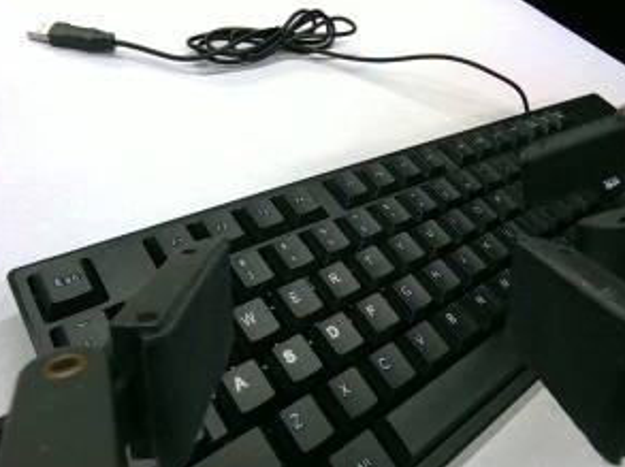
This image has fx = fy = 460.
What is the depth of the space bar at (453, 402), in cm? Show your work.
True size ≈ 1.6 cm
Edges: (437, 381), (466, 417)
Size in pixels = √((466 − 437)² + (417 − 381)²) = 46 px
Depth = focal length × true size / size in pixels = 460 × 1.6 / 46 = 16.0 cm
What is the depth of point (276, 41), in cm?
30.5
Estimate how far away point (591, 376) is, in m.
0.07
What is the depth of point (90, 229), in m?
0.18
